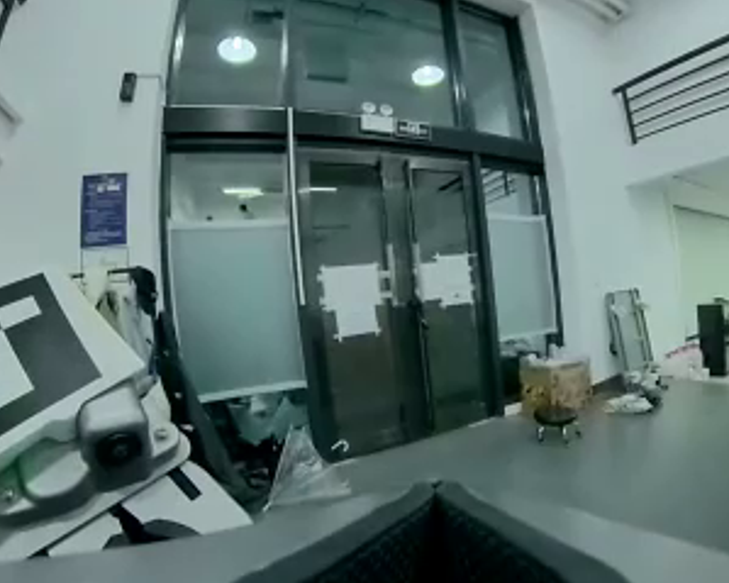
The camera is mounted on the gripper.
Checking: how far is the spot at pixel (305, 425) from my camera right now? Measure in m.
2.789 m from the camera.
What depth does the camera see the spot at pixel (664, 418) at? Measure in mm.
Depth: 2272 mm.
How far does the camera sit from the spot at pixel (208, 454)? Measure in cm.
It's about 201.4 cm away.
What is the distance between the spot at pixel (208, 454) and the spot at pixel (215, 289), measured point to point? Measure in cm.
~112.6 cm
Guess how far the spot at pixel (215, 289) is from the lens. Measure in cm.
The spot at pixel (215, 289) sits about 261.0 cm away.
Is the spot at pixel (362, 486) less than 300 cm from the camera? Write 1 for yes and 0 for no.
1
